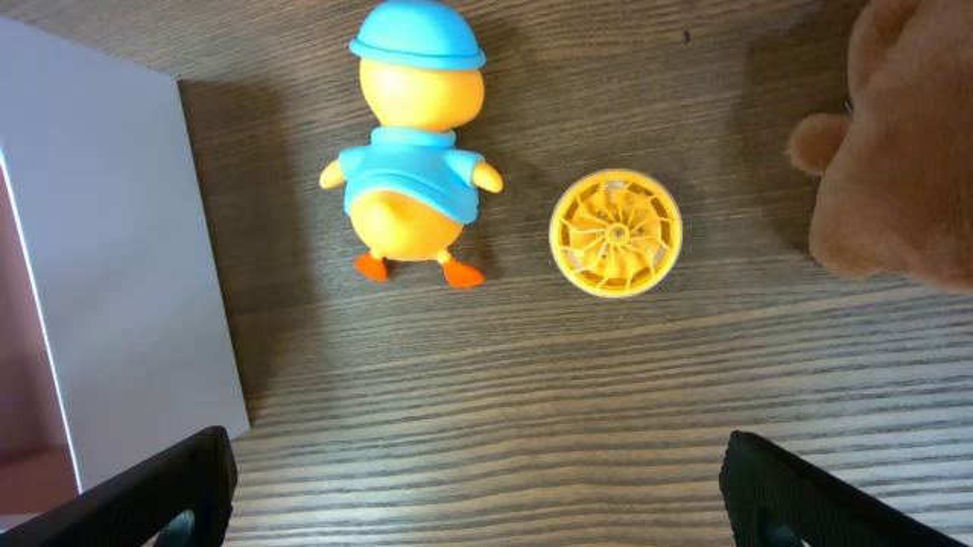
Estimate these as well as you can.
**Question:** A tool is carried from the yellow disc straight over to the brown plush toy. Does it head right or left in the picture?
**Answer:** right

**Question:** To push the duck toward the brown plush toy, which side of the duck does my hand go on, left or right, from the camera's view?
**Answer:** left

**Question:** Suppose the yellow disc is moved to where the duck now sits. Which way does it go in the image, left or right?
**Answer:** left

